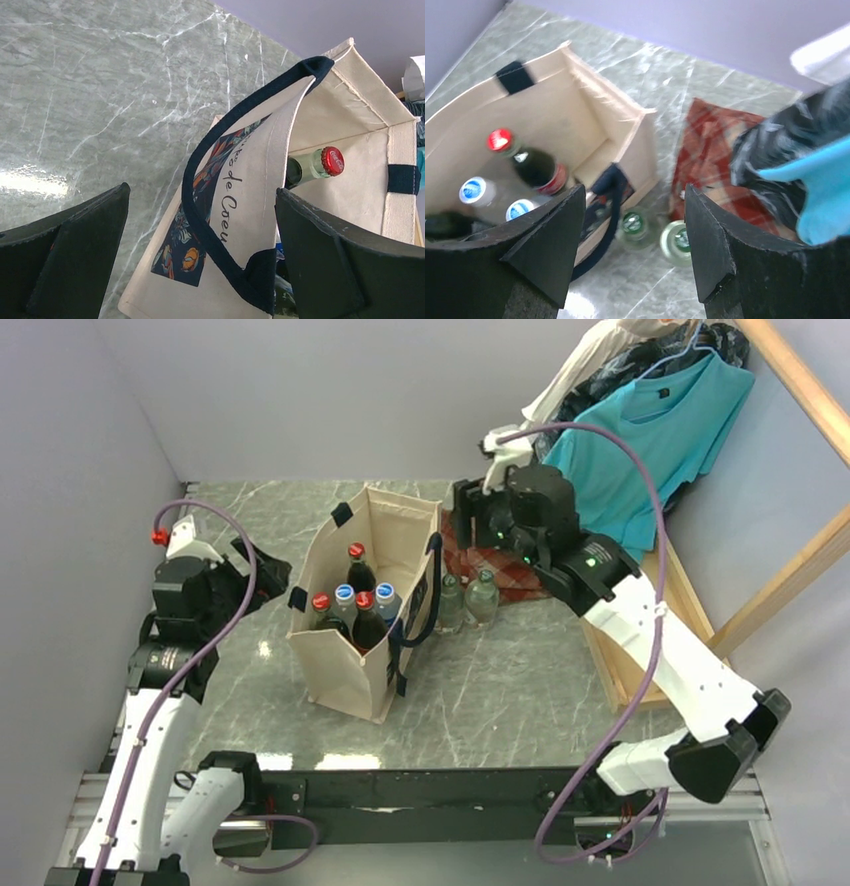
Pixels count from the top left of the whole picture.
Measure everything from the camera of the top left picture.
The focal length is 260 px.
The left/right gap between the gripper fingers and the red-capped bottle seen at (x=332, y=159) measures 11 cm right.
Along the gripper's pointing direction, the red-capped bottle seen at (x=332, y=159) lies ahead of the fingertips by 7 cm.
